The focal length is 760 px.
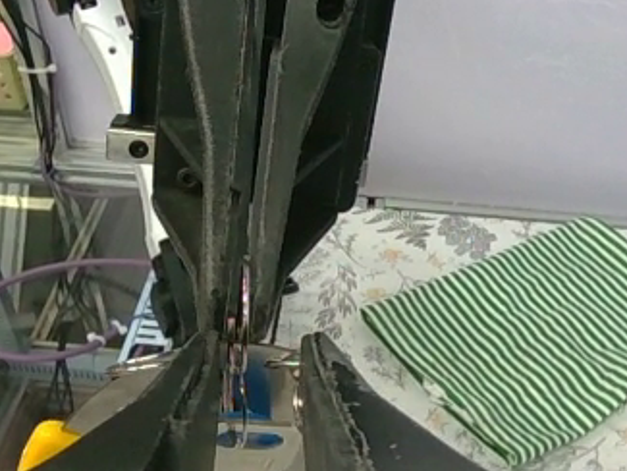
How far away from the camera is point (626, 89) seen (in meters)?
0.776

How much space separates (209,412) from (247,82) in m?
0.089

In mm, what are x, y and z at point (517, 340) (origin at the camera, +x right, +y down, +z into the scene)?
(178, 92, 669)

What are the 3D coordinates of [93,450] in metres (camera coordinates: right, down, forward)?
(-0.025, 0.025, 0.085)

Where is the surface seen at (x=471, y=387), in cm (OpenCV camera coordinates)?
(13.0, 12.5, 63.1)

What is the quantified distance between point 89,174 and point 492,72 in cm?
45.6

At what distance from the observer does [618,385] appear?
2.077ft

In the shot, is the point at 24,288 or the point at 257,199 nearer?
the point at 257,199

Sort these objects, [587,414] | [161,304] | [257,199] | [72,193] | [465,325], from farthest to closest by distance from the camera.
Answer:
[72,193], [465,325], [587,414], [161,304], [257,199]

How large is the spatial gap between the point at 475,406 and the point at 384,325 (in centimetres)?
11.0

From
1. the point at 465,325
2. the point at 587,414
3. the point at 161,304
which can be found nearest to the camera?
the point at 161,304

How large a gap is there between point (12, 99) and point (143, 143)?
79.0cm

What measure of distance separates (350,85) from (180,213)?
2.31 inches

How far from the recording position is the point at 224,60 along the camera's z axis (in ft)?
0.568

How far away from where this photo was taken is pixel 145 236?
0.786 m

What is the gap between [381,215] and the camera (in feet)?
2.663

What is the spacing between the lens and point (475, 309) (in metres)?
0.696

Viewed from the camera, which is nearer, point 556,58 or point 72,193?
point 556,58

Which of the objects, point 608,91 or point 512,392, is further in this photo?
point 608,91

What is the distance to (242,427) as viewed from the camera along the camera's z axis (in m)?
0.151

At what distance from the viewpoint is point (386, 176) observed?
0.880 m

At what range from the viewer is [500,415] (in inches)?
23.93

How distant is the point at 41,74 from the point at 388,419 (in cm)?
79.4
